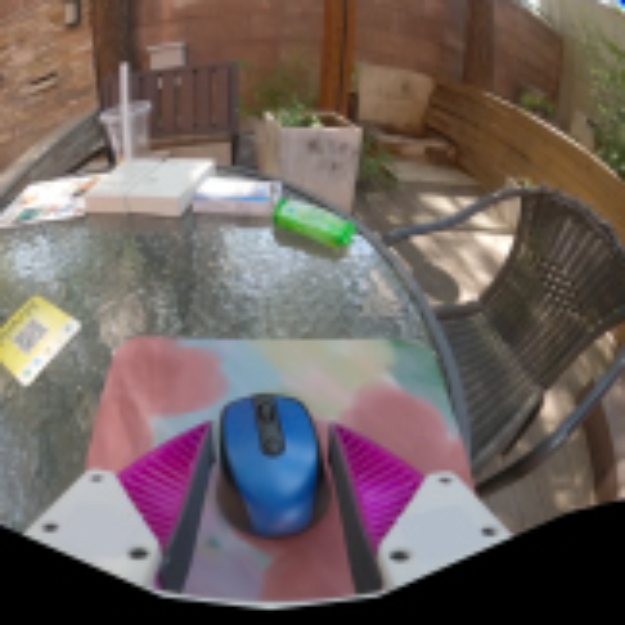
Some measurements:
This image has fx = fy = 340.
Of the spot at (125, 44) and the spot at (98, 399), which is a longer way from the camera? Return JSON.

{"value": "spot at (125, 44)"}

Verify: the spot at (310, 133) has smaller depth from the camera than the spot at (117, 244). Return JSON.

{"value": false}

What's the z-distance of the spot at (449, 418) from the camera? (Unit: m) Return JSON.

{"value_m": 0.23}

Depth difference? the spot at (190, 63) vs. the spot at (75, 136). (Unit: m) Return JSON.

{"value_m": 0.54}

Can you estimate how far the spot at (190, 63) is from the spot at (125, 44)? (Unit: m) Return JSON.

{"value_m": 0.68}

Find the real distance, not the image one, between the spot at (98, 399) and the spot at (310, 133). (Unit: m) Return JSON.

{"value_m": 1.54}

